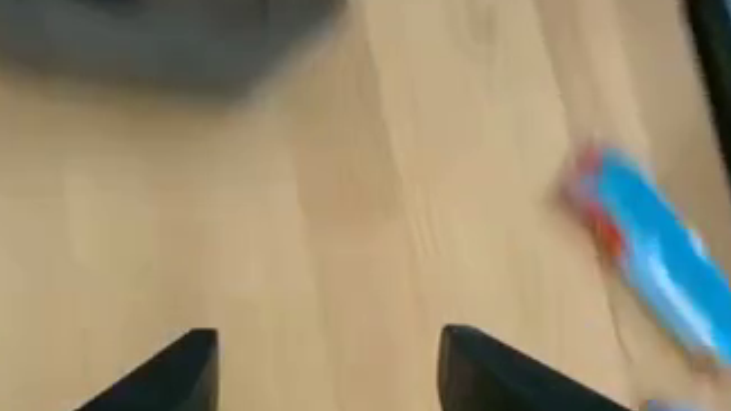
Of the point at 655,93 and the point at 700,322, the one farther from the camera is the point at 655,93.
The depth of the point at 700,37 is 423 mm.
Measured point to point, the point at 655,93 and the point at 77,138 are 292 mm apart.
